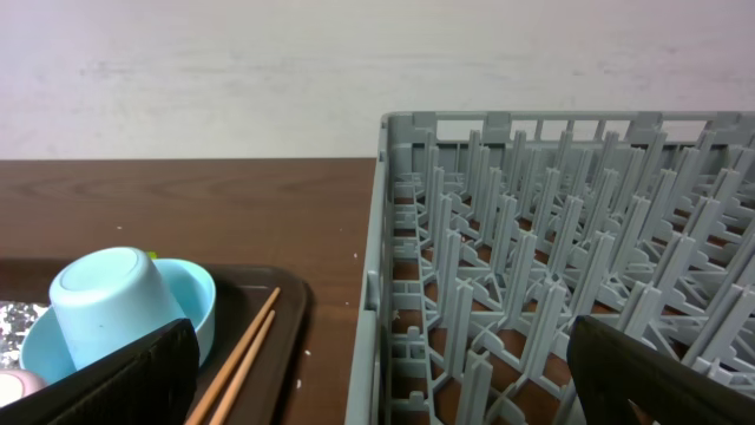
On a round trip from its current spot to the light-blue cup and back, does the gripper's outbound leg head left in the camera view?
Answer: Yes
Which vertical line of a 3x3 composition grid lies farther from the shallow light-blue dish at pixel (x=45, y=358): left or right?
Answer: Right
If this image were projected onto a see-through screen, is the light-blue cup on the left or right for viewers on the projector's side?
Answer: Left
